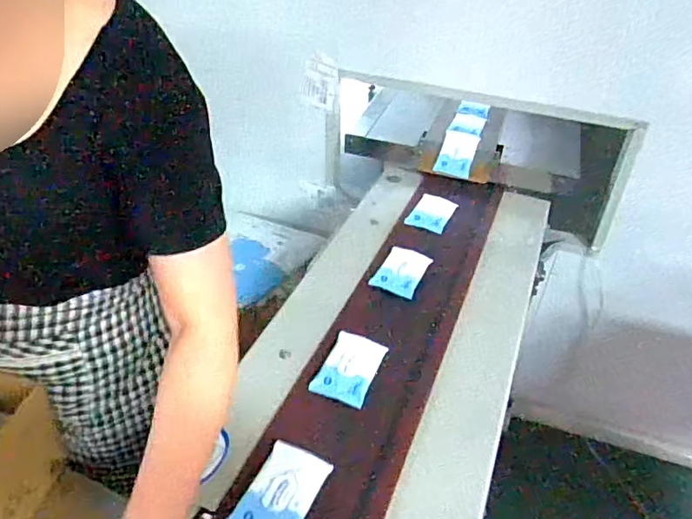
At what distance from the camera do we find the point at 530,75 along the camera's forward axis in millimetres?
1420

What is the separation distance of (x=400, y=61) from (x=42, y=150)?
1.265 meters

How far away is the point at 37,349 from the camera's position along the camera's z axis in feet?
2.377

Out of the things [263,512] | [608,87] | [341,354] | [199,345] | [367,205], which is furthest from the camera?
[367,205]

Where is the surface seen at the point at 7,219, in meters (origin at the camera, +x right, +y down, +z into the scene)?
(-0.419, -0.050, 0.683)

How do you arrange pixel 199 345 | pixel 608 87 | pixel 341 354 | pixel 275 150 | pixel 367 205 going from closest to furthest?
pixel 199 345
pixel 341 354
pixel 608 87
pixel 367 205
pixel 275 150

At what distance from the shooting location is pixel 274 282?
5.667ft

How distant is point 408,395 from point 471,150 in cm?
106.3

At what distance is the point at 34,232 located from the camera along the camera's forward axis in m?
0.693

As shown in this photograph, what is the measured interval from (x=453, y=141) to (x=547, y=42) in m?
0.501

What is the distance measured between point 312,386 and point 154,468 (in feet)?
1.195

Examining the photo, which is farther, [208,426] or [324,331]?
[324,331]

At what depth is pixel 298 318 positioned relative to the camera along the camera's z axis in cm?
107.1

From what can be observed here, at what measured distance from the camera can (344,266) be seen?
127.0 cm

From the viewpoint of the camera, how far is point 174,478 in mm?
600

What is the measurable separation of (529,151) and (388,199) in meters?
0.561

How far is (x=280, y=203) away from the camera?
2011 mm

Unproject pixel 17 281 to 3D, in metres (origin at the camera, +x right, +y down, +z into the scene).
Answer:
(-0.418, 0.028, 0.702)

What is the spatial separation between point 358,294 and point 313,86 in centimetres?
85.5

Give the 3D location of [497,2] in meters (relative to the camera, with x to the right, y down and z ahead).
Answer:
(0.398, -0.679, 1.441)

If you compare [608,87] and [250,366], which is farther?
[608,87]

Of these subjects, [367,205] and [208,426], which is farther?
[367,205]

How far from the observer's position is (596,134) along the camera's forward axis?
4.894 feet
